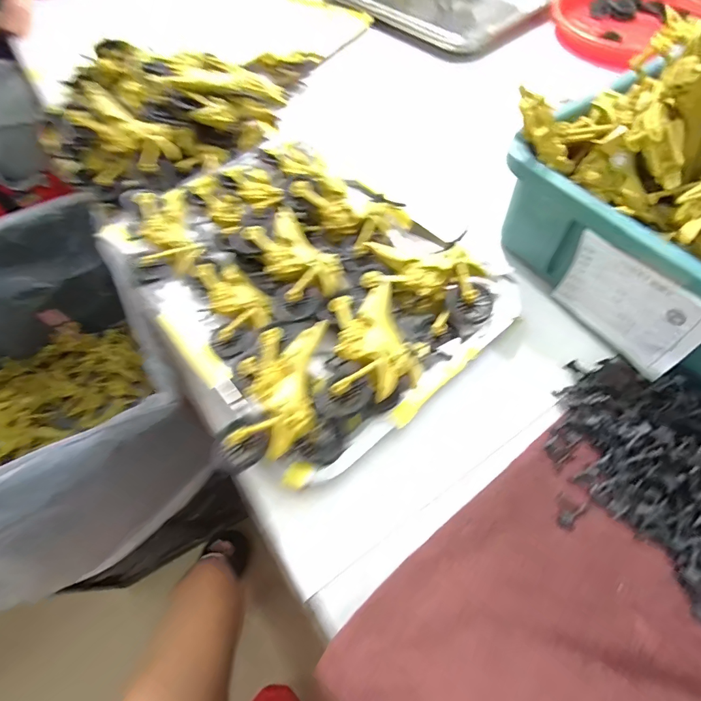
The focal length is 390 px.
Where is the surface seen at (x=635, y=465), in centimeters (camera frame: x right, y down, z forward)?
(19.9, 8.0, 27.1)

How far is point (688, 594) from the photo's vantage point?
240 millimetres

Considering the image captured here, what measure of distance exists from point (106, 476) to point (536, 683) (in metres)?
0.450

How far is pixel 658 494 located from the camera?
263 mm

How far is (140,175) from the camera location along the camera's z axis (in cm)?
41.2

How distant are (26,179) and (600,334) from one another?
1.202 m

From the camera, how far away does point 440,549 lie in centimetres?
25.6

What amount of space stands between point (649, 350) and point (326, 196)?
0.985ft

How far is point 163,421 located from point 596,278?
464 mm

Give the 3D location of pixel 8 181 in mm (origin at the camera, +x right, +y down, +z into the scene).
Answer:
(-824, -407, 935)

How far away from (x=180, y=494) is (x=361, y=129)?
1.995 ft

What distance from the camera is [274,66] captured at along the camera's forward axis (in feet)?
1.805

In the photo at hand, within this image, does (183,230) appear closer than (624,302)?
No

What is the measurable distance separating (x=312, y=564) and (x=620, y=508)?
214 millimetres

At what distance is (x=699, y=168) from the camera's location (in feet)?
0.890

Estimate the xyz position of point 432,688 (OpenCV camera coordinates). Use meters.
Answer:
(0.047, 0.194, 0.222)

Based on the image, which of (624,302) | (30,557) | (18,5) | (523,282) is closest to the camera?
(624,302)

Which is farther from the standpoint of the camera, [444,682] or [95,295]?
[95,295]

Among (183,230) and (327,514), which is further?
(183,230)

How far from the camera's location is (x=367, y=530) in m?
0.275

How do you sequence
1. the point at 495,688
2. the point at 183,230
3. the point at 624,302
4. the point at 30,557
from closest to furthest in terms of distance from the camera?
the point at 495,688, the point at 624,302, the point at 183,230, the point at 30,557

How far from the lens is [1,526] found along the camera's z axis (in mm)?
404

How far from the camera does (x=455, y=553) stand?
0.254 metres
